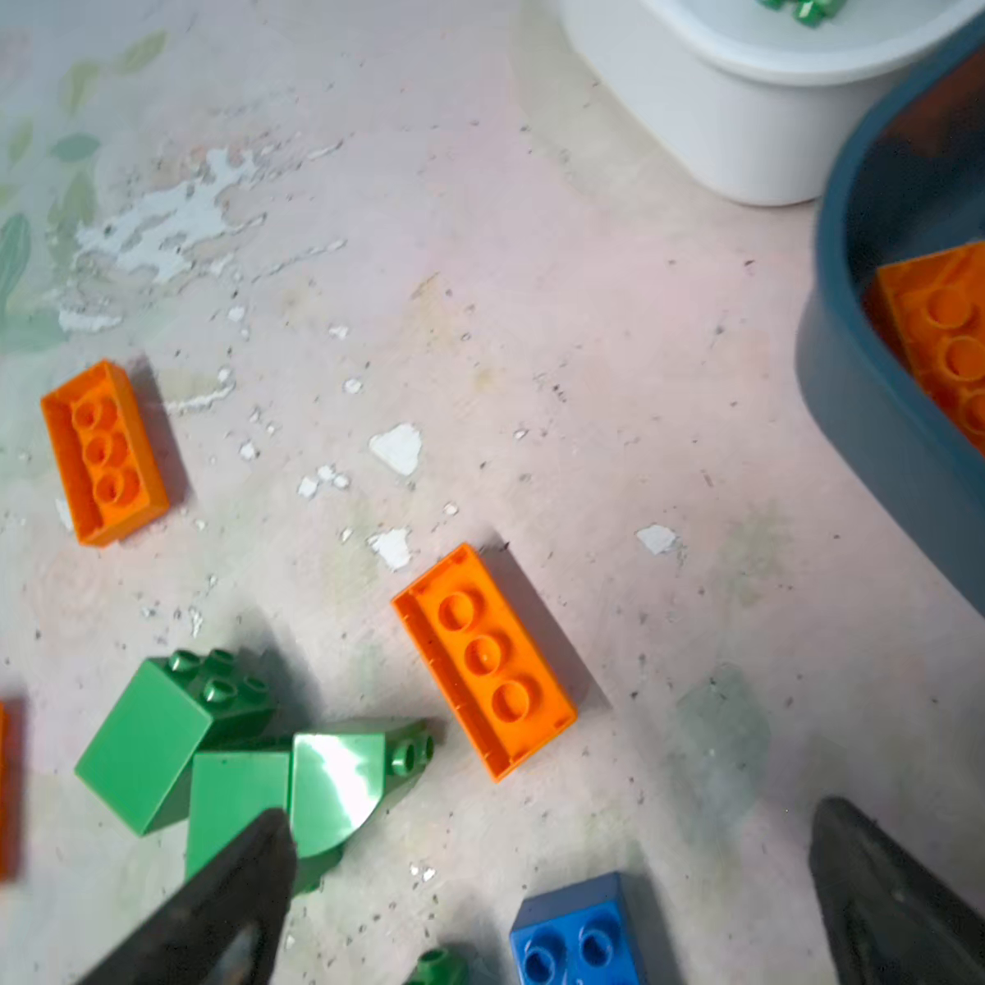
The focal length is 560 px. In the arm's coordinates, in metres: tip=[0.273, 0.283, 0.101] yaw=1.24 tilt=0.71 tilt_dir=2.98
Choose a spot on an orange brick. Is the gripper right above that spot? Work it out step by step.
Orange brick: at (501, 689)
Spot straight below the gripper: (579, 746)
Gap right in the image ≈ -0.024 m
Gap up in the image ≈ 0.017 m
Image right, in the arm's axes = (cos(yaw), sin(yaw)) = (cos(1.24), sin(1.24)) = (0.325, 0.946)
Image up, in the arm's axes = (-sin(yaw), cos(yaw)) = (-0.946, 0.325)
Move = gap right × image right + gap up × image up = -0.024 × (0.325, 0.946) + 0.017 × (-0.946, 0.325) = (-0.024, -0.017) m
Target = tip + move = (0.273, 0.283) + (-0.024, -0.017) = (0.249, 0.266) m
Distance to move = √((-0.024)² + (-0.017)²) = 0.029 m
Lined up (within 0.02 m)? 0.029 ≥ 0.02, so no
